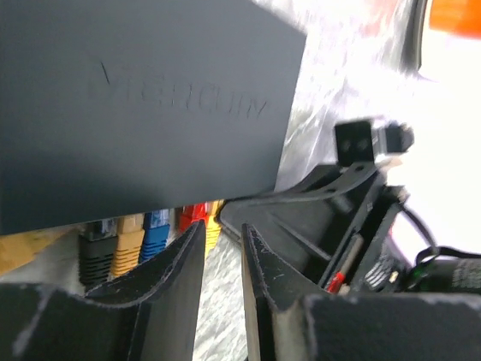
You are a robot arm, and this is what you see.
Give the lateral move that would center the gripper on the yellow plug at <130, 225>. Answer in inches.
left: 1.5in
